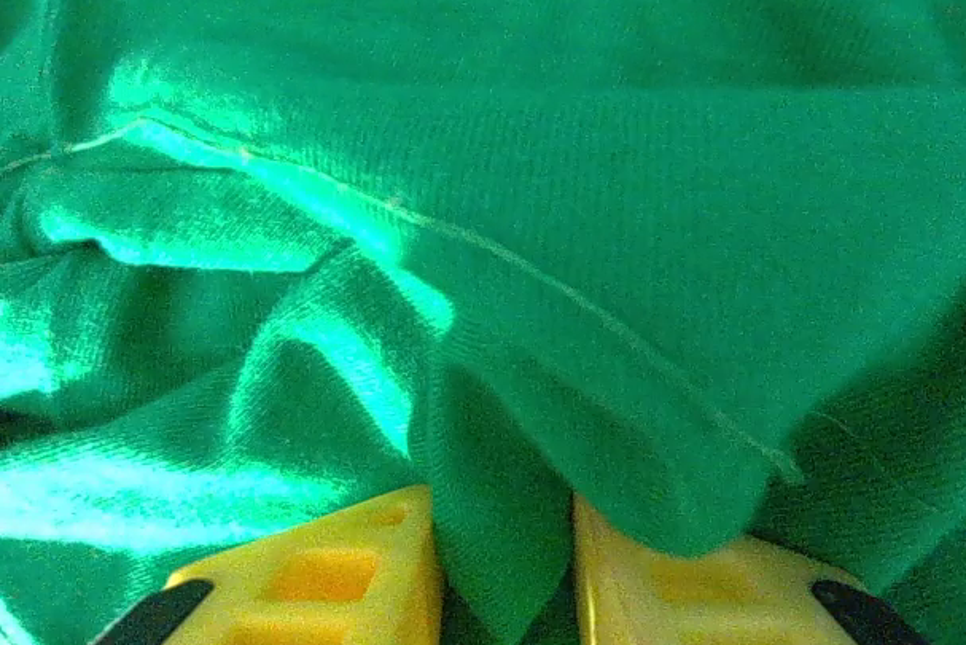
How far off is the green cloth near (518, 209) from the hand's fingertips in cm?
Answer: 4.8 centimeters
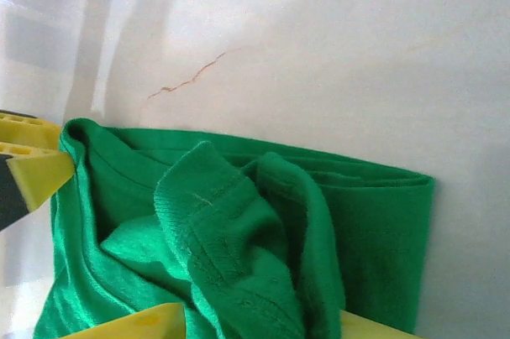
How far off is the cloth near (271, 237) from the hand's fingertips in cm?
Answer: 2.6 centimeters
